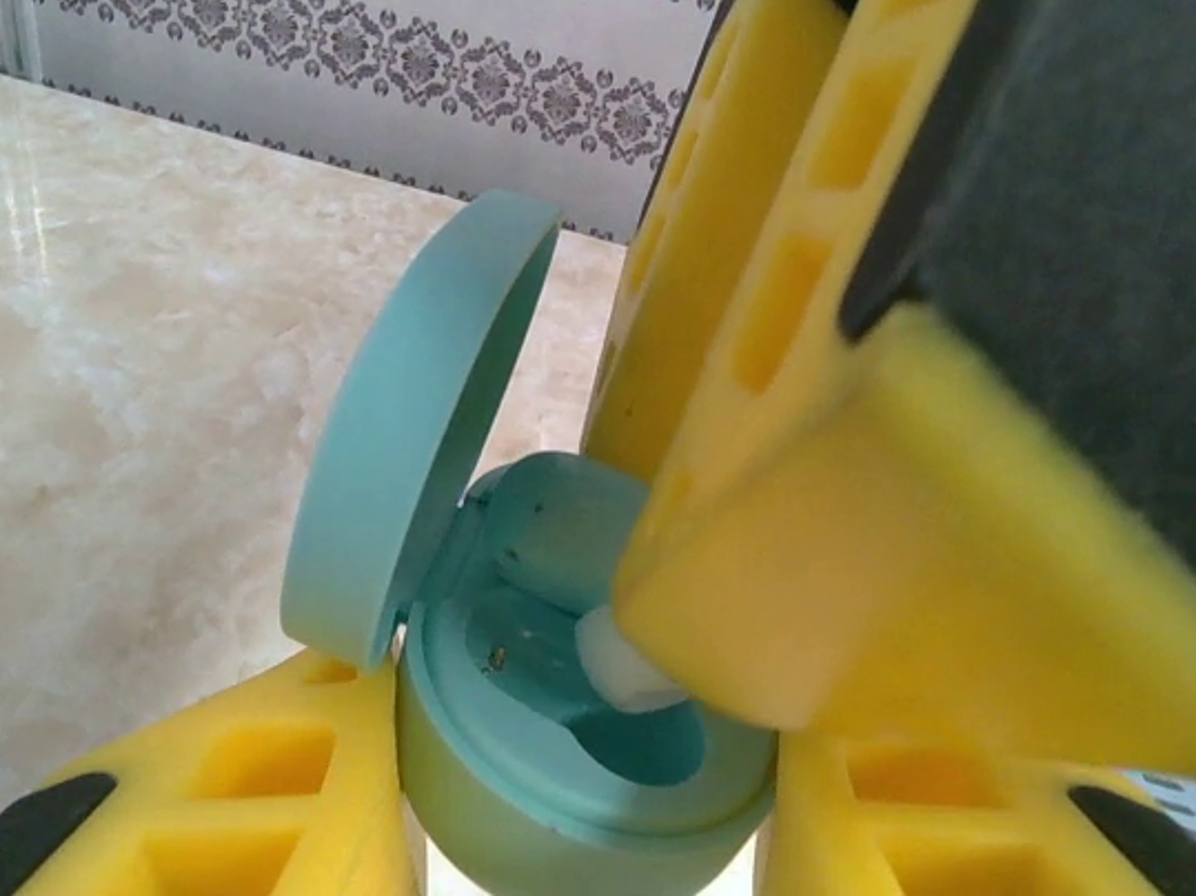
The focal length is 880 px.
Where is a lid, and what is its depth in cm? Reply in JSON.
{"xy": [422, 391], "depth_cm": 6.5}
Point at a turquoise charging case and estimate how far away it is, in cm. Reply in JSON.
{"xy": [549, 790], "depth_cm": 7.0}
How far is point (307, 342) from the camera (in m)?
0.495
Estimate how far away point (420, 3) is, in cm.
68.2
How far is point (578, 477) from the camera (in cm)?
9.4
